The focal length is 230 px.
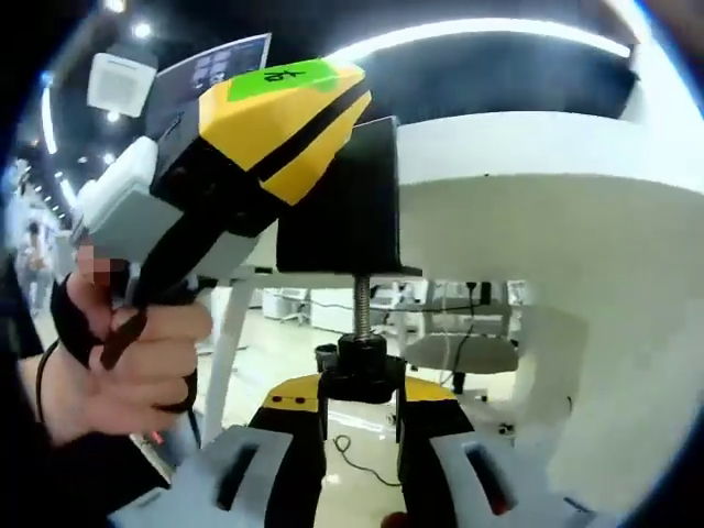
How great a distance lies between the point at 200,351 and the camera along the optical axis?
1.58 m

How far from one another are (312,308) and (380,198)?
3616mm

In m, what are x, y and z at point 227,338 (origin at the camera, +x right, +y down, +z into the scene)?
(-0.335, 0.182, 0.481)

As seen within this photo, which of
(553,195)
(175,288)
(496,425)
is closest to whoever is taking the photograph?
(553,195)

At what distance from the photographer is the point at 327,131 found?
0.06 meters

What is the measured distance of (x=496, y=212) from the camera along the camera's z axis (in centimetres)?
7.8

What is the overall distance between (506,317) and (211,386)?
1341 mm

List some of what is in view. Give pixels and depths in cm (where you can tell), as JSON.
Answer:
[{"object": "bin", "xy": [325, 356]}, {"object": "black clamp fixture", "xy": [343, 209], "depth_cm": 7.4}, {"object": "black knob", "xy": [362, 367], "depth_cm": 8.6}, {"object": "threaded screw", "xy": [362, 308], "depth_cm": 9.1}, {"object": "white desk", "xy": [528, 165], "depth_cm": 5.0}]

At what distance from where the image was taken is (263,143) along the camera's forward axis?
0.172ft

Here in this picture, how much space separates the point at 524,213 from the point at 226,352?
0.62m

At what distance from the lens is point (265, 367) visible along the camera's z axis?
1.75 m

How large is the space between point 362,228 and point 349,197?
0.038 ft

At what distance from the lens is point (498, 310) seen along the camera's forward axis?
111.0cm

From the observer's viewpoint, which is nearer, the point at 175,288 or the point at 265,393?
the point at 175,288

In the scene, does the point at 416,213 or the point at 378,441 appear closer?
the point at 416,213

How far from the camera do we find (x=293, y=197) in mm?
79

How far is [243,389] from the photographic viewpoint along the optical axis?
128.4 cm

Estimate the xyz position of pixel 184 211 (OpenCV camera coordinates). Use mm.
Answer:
(-54, -16, 53)
